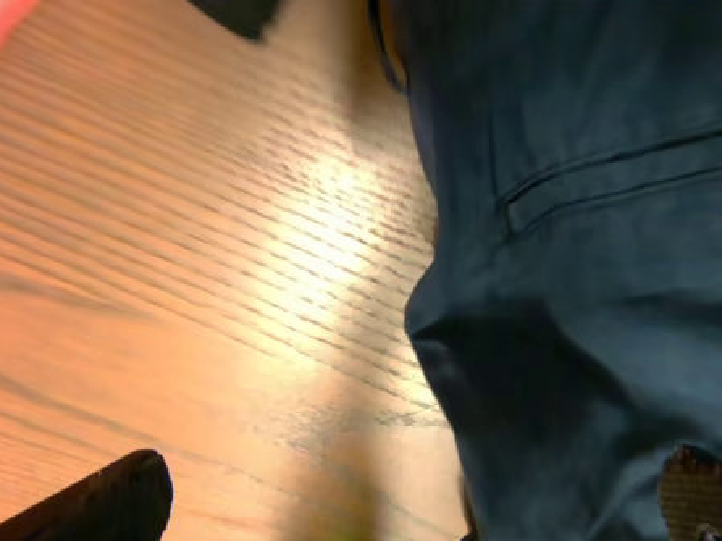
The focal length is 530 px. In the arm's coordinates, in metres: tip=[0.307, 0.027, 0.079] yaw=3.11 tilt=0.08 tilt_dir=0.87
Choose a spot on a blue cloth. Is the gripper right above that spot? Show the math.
Blue cloth: pixel (672, 296)
Going straight down, the gripper lands at: (427, 253)
Offset right in the picture ≈ 0.082 m
Offset up in the picture ≈ -0.011 m
Picture right, in the arm's axes = (cos(yaw), sin(yaw)) = (cos(3.11), sin(3.11)) = (-1.000, 0.032)
Picture up, in the arm's axes = (-sin(yaw), cos(yaw)) = (-0.032, -1.000)
Move = offset right × picture right + offset up × picture up = 0.082 × (-1.000, 0.032) + (-0.011) × (-0.032, -1.000) = (-0.082, 0.014) m
Target = tip + move = (0.307, 0.027) + (-0.082, 0.014) = (0.225, 0.041) m
Length of the move = √((-0.082)² + 0.014²) = 0.083 m
Lined up (within 0.02 m)? 0.083 ≥ 0.02, so no
